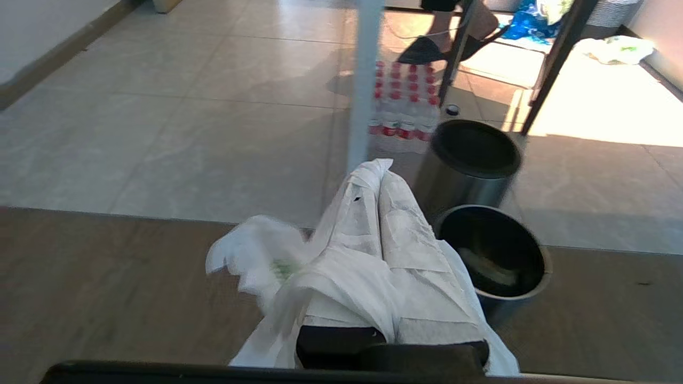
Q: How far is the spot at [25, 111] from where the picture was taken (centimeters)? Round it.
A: approx. 127 centimeters
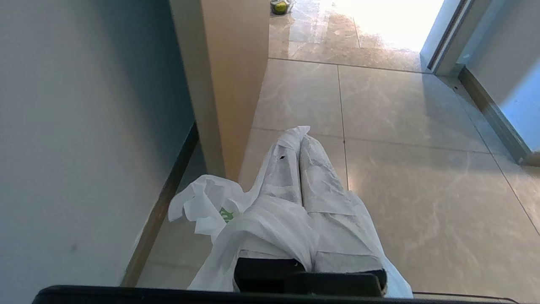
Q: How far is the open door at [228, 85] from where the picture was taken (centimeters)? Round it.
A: approx. 68 centimeters
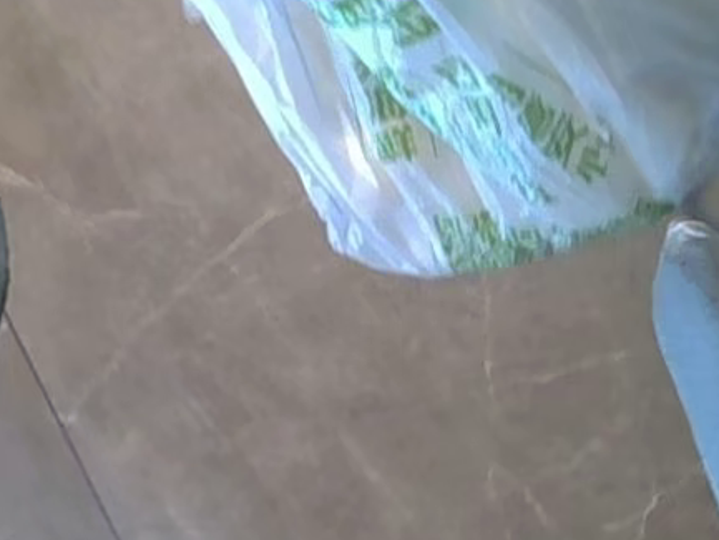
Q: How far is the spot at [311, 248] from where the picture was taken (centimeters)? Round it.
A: approx. 62 centimeters
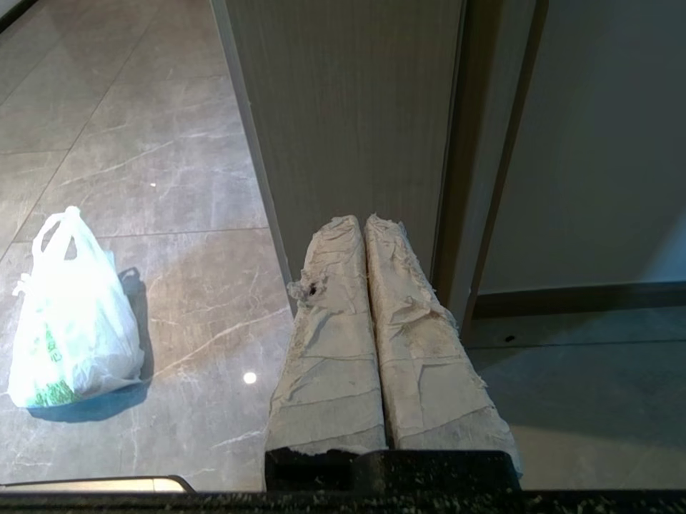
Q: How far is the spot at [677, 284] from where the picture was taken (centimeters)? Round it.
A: approx. 92 centimeters
